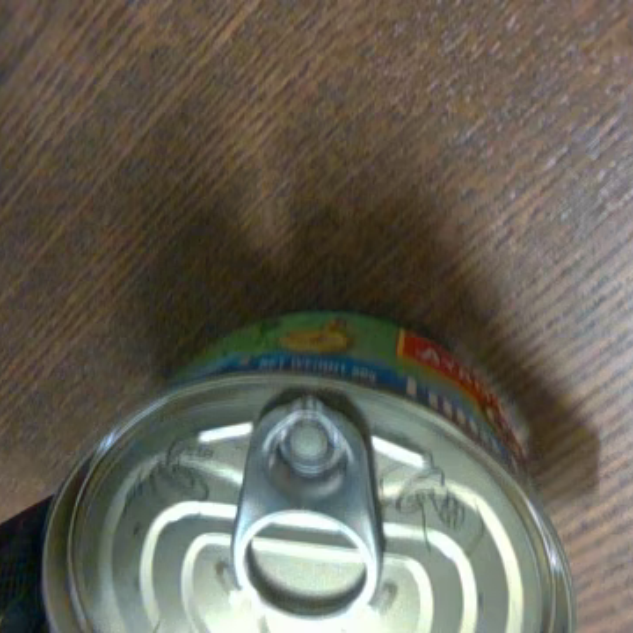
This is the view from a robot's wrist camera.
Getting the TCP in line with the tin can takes 0.008 metres left and 0.019 metres up.
